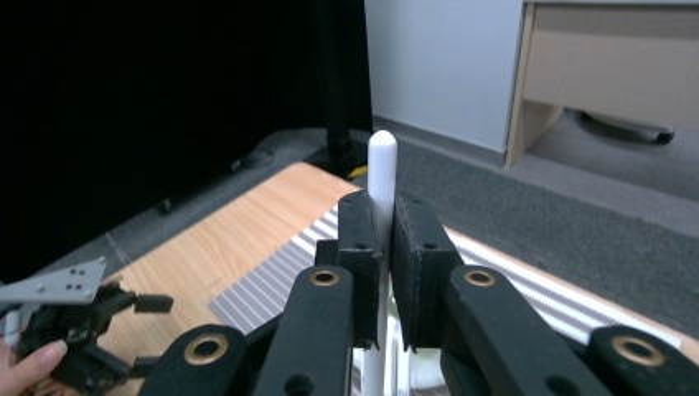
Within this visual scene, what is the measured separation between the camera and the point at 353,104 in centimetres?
167.4

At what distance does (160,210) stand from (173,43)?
747 mm

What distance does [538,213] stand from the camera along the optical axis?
133.0 cm

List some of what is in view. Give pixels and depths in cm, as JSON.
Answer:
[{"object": "white stick", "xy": [381, 157], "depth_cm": 9.6}]

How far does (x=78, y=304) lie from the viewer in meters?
0.346

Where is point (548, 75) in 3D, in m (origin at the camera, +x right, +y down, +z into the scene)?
(0.715, -0.441, 1.266)

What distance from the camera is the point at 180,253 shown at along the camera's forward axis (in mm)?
567

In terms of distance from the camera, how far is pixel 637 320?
37.7 centimetres

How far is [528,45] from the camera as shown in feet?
4.120

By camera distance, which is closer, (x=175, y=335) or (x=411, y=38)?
(x=175, y=335)

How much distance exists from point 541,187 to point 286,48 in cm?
125.3

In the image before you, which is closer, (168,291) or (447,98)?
(168,291)

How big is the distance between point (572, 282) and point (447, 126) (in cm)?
88.8

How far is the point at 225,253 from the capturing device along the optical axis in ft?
1.811

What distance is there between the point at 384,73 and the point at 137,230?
4.504ft

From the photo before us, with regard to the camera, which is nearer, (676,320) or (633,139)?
(676,320)

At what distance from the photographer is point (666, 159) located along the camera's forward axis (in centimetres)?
145.6

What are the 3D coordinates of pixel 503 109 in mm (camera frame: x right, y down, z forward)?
(634, -362, 1449)
